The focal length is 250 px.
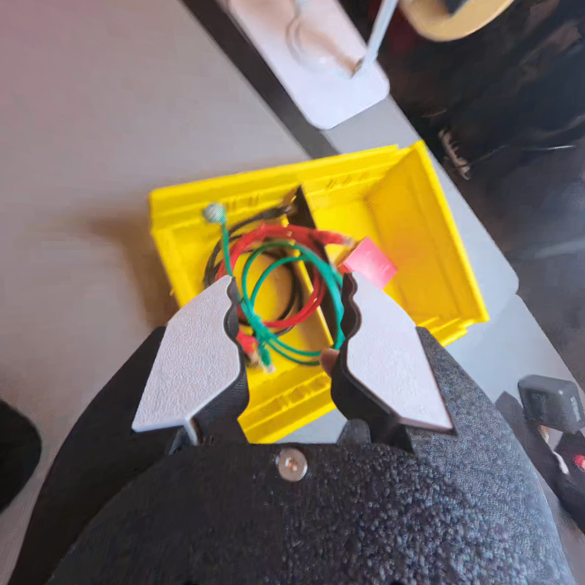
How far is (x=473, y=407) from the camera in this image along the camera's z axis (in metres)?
0.064

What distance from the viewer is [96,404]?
64mm

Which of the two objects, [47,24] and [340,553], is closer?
[340,553]

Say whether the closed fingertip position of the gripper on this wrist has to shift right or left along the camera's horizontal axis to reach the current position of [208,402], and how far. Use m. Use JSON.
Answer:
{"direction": "left", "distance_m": 0.022}

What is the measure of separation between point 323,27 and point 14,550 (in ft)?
2.306

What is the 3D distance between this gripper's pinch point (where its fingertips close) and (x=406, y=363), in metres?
0.083

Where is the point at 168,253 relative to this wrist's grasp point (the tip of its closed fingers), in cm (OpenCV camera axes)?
(-11.6, -2.9, 8.8)

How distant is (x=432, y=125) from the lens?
1.347 meters

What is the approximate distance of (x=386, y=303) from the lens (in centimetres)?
10.3

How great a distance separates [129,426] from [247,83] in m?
0.417

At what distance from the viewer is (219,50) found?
1.067 feet

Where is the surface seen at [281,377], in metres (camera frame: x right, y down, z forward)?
(-0.013, 0.101, 0.294)

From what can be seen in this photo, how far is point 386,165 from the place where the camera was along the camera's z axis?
0.284 metres

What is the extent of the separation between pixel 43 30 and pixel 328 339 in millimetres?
468

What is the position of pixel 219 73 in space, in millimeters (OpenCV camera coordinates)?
(-95, -287, 322)

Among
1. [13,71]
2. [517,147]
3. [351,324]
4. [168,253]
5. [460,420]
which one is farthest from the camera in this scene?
[517,147]

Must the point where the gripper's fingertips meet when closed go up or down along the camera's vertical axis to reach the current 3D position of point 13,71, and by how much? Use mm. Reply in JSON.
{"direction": "up", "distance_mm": 223}

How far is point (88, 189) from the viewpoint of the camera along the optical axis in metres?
0.264

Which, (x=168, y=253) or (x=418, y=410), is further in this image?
(x=168, y=253)

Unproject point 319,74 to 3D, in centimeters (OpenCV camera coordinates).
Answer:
(4.0, -32.1, 36.1)

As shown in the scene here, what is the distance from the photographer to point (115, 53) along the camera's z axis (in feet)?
0.945

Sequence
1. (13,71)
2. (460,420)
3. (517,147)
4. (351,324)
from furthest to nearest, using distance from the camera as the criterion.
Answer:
(517,147), (13,71), (351,324), (460,420)

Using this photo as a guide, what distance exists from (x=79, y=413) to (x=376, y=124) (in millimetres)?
531

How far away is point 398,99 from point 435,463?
5.775ft

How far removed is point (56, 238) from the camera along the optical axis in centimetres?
25.1

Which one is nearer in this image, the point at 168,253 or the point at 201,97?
the point at 168,253

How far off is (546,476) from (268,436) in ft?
1.865
